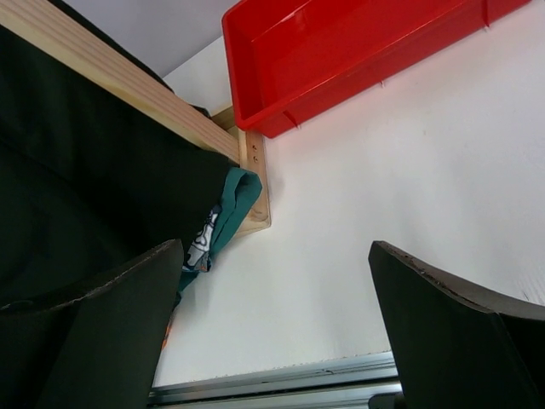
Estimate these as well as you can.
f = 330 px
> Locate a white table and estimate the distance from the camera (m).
column 409, row 170, 0.437 m
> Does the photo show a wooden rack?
Yes
